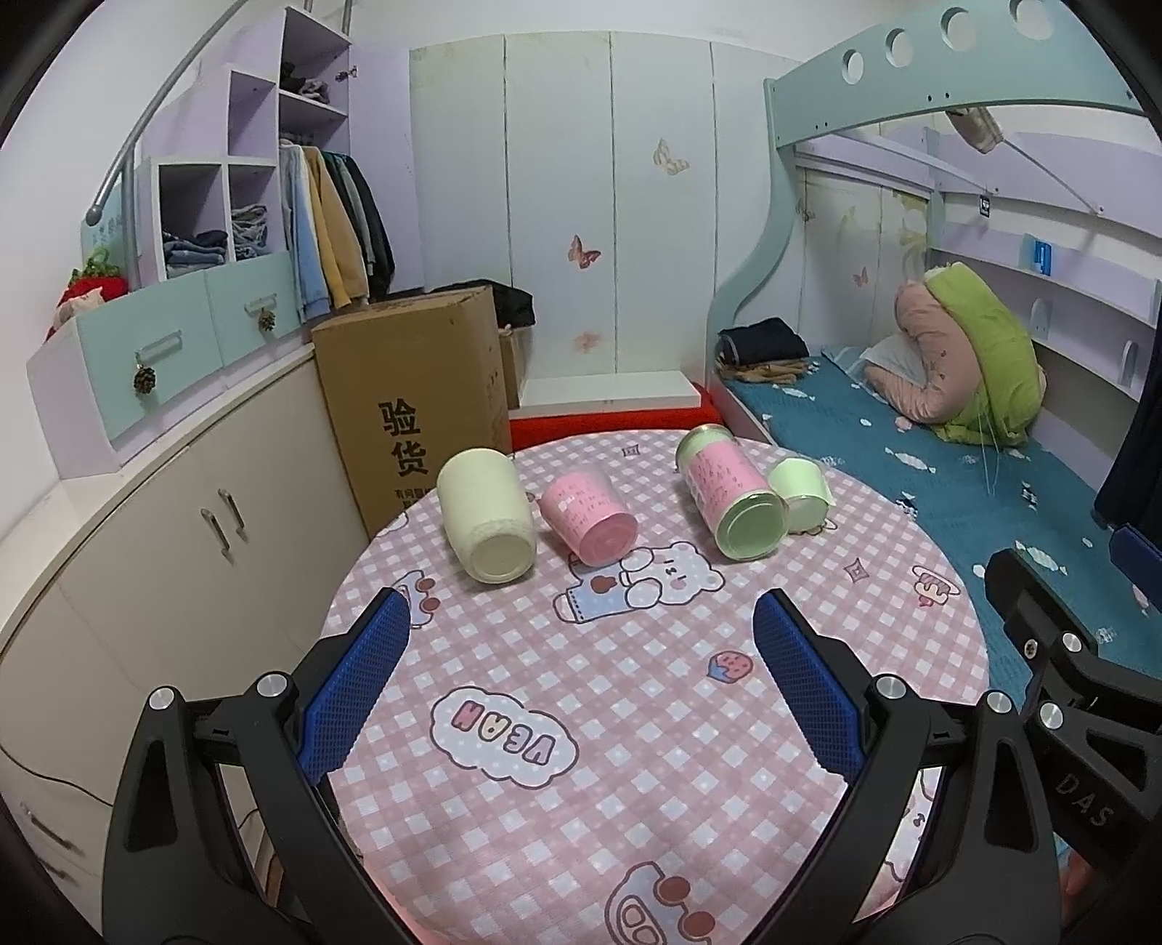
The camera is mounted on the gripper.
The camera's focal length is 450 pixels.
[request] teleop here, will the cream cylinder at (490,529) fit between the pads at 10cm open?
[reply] yes
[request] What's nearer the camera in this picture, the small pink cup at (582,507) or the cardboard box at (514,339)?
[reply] the small pink cup
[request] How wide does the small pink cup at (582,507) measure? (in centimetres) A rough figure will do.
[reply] 6cm
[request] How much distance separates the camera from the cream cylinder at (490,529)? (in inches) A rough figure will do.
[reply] 13in
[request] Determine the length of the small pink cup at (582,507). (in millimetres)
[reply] 86mm
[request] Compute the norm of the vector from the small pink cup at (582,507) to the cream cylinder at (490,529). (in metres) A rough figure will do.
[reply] 0.08m
